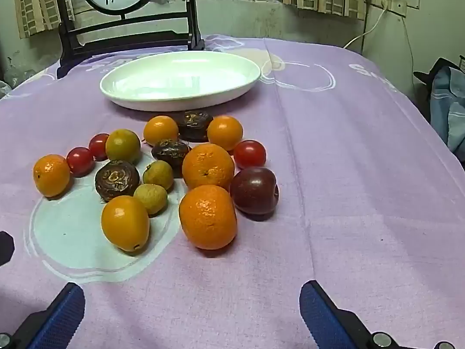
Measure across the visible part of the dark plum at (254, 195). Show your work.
True span ≈ 3.8 cm
Opposite edges: (254, 167), (254, 216)
Span in pixels = 216 - 167 = 49 px
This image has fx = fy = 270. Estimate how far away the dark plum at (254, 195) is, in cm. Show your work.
Distance = focal length · true span / span in pixels = 270 · 3.8 / 49 = 20.9 cm
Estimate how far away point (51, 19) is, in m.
0.916
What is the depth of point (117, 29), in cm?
105.1
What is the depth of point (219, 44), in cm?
57.3
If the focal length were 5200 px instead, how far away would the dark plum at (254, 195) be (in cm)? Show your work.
Distance = focal length · true span / span in pixels = 5200 · 3.8 / 49 = 403.3 cm
